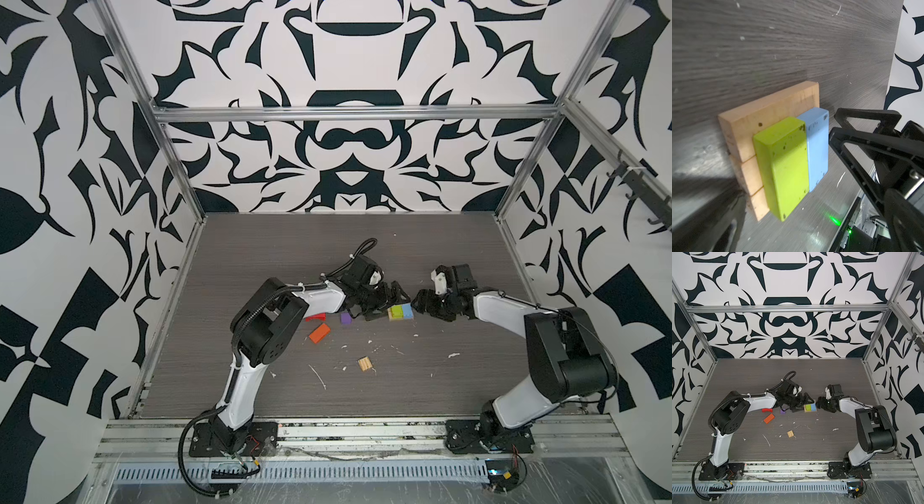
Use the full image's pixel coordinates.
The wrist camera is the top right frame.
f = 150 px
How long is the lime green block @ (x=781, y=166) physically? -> 2.4 inches
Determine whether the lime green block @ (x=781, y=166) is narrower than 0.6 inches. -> nope
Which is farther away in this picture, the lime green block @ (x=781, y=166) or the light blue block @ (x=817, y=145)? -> the light blue block
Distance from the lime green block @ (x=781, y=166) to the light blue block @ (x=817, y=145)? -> 1.4 inches
